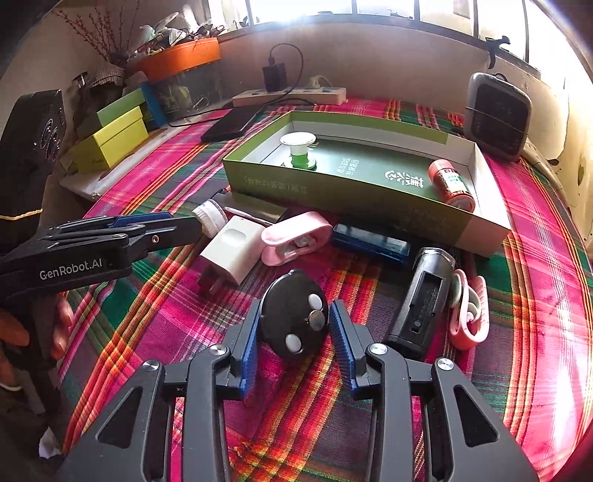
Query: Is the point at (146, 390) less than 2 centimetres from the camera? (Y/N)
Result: N
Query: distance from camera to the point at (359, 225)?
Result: 15.2 centimetres
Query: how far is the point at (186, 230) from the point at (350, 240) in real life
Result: 10.9 centimetres
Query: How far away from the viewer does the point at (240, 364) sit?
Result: 7.3 centimetres
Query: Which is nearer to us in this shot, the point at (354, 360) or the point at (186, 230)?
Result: the point at (354, 360)
